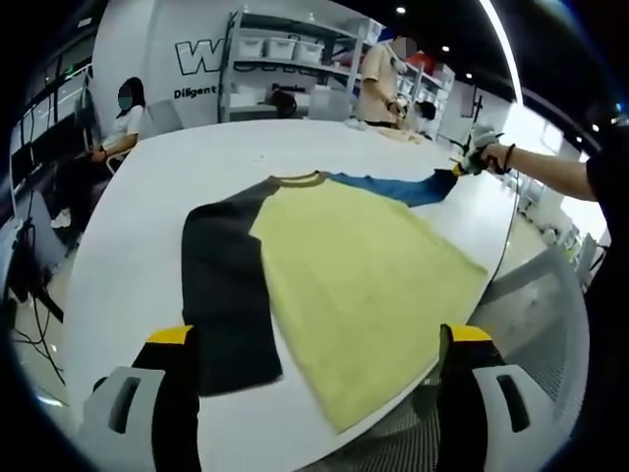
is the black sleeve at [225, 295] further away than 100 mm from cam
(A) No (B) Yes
(B)

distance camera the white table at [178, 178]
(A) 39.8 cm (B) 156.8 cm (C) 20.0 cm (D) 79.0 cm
(A)

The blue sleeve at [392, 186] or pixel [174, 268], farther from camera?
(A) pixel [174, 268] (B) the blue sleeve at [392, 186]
(B)

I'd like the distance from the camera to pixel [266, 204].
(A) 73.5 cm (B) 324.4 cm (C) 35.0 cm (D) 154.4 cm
(C)

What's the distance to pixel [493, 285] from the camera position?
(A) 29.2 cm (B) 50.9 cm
(A)

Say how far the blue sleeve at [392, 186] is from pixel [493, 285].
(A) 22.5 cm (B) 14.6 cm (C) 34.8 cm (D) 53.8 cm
(C)

